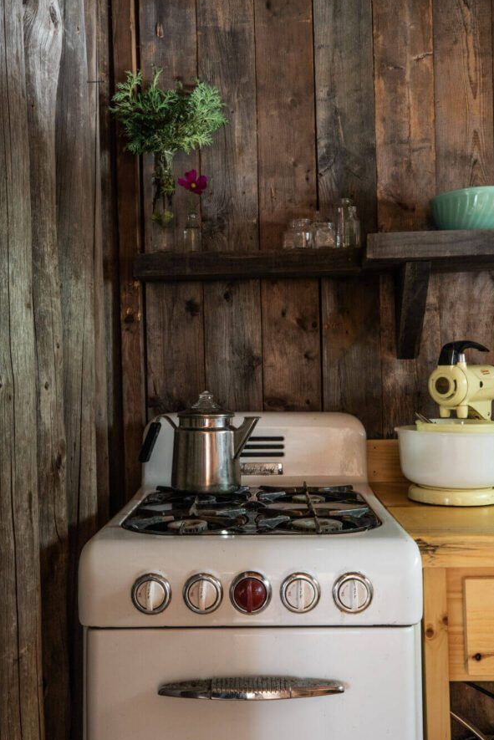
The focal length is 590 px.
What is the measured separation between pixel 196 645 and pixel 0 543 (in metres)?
0.38

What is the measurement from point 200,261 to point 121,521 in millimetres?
686

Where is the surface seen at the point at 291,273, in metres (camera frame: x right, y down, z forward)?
(0.11, -0.25, 1.52)

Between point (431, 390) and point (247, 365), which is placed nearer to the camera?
point (431, 390)

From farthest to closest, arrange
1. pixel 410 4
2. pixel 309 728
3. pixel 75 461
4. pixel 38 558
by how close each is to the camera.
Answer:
pixel 410 4 → pixel 75 461 → pixel 38 558 → pixel 309 728

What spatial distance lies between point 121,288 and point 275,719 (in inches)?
44.3

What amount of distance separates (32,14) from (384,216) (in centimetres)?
96

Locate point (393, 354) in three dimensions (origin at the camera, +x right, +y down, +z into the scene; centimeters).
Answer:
(40, -4, 161)

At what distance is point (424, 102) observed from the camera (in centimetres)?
160

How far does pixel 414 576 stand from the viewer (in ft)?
3.17

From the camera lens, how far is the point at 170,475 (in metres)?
1.47

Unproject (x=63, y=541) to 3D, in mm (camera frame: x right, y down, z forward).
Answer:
(-382, 358, 1243)

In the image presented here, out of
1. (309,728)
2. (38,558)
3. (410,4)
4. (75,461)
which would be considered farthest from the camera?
(410,4)

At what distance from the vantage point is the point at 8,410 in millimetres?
1039

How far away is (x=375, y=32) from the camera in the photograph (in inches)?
63.3

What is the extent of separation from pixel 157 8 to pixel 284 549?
4.94ft

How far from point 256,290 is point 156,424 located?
18.7 inches

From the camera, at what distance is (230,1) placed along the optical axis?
64.4 inches

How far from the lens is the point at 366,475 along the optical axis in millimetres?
1511

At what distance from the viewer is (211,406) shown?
132 centimetres

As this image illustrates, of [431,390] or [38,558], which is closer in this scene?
[38,558]

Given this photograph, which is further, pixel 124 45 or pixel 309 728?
pixel 124 45

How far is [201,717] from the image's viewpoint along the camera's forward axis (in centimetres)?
95
